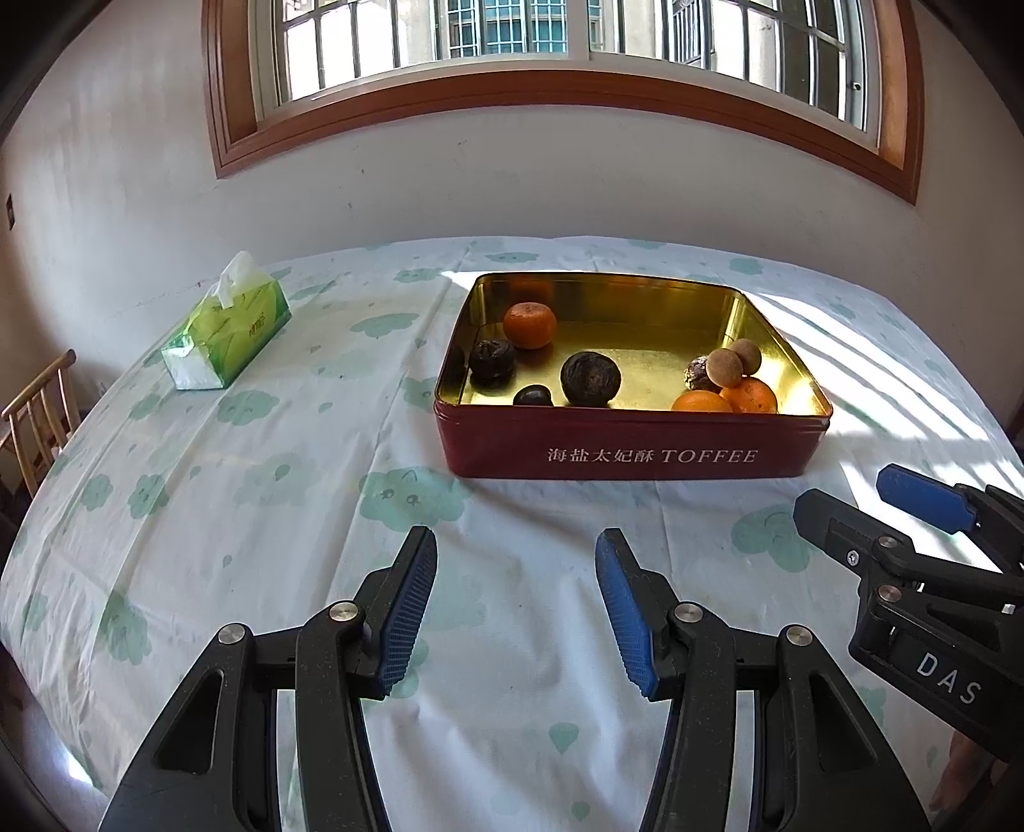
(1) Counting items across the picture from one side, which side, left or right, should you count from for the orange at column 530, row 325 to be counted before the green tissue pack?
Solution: right
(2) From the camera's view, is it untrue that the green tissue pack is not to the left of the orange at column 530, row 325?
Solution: yes
